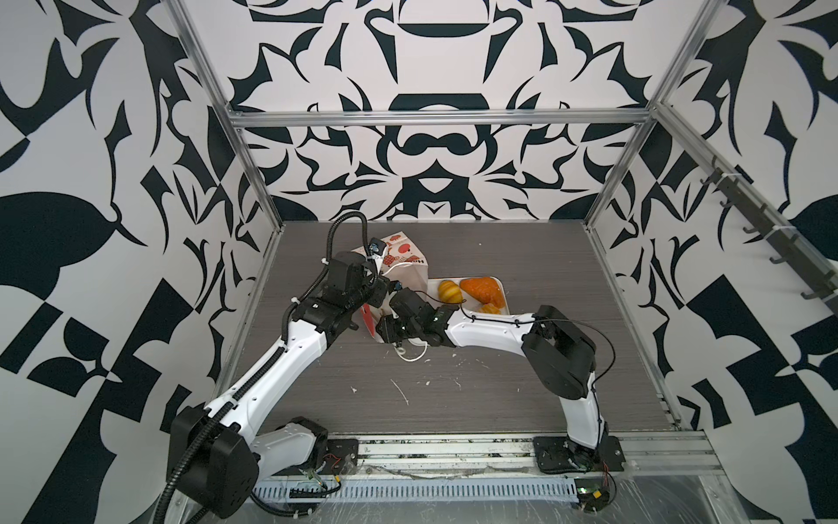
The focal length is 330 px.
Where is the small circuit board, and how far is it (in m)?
(590, 491), 0.715 m
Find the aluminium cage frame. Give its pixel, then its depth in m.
(657, 116), 0.902 m
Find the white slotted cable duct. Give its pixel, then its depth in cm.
(535, 490), 71.3 cm
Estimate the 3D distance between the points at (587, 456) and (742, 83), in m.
0.838
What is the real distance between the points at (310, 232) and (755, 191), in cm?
123.3
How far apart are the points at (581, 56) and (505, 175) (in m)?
0.389
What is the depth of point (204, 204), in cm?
87.1
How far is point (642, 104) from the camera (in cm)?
93.9
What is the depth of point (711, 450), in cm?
76.4
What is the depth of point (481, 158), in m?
1.083
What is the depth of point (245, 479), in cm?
43.2
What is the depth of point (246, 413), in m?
0.418
